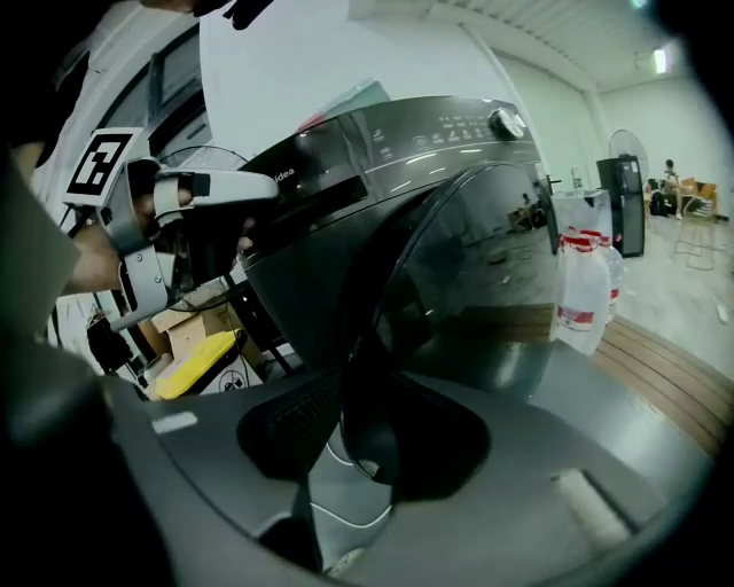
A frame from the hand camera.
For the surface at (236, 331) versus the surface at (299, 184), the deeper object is the surface at (236, 331).
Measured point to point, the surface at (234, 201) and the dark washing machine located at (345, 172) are 135 mm apart.
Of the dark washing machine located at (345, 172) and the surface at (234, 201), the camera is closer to the surface at (234, 201).
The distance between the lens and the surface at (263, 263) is 209 mm.
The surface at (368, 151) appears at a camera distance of 184 mm.
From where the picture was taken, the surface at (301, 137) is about 173 mm away.
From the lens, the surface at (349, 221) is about 206 mm away.
